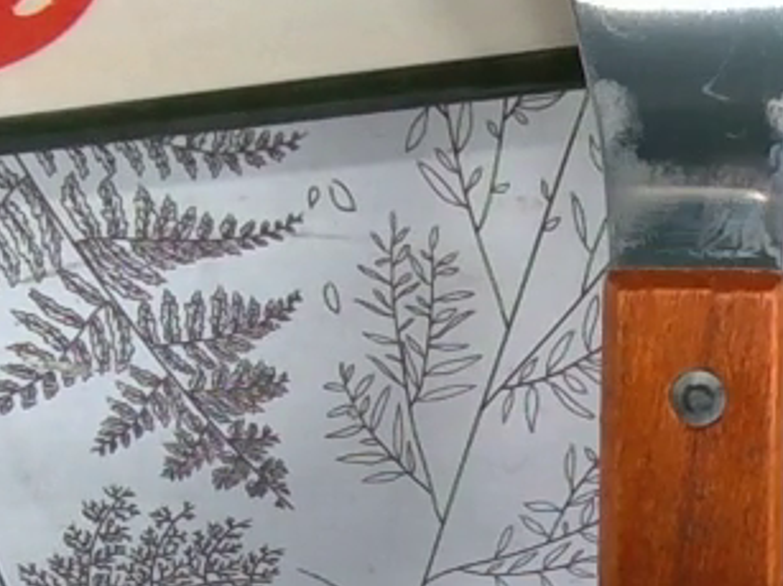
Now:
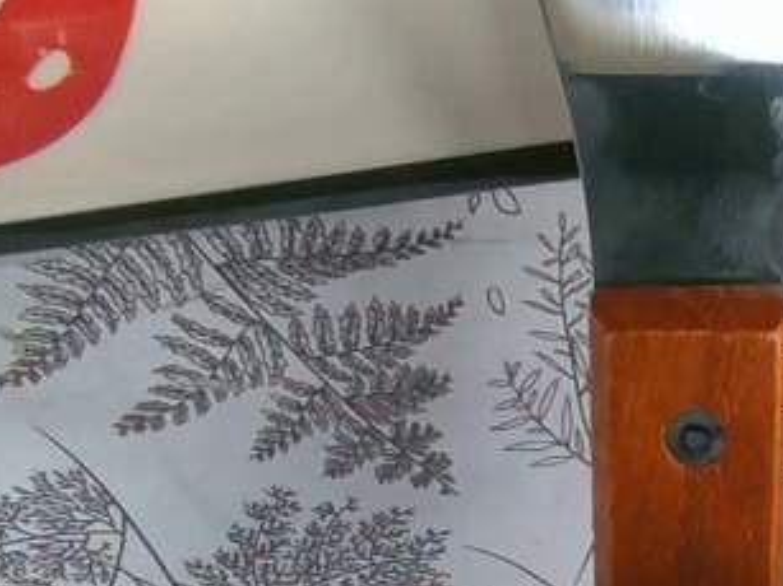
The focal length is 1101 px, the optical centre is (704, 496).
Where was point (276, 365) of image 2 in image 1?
[124, 351]
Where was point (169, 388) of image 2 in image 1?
[20, 368]
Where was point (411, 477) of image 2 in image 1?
[248, 485]
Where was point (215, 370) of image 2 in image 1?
[66, 351]
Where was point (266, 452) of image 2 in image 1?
[108, 445]
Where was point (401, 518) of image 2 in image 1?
[236, 531]
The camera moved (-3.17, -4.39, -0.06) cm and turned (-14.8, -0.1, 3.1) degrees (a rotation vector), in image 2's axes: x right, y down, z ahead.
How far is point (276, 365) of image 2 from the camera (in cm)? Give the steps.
Match in image 1: (124, 351)
Lens distortion: small
Corrected for the turn = (124, 351) rotated by (14.8, 0.1, -3.1) degrees = (72, 80)
Parallax in y = 80 - 365 = -285 px
Pixels from centre = 80 - 496 = -416 px
Depth = (focal length · move down - pixels from centre · move ahead) / parallax = (1101 · (-4.39) - (-416) · (-0.06)) / (-285) = (-4833.39 - 24.96) / (-285) = -4858.35 / (-285) = 17.0 cm
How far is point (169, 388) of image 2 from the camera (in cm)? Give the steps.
Match in image 1: (20, 368)
Lens distortion: too large to triangulate
Depth ≈ 17.1 cm
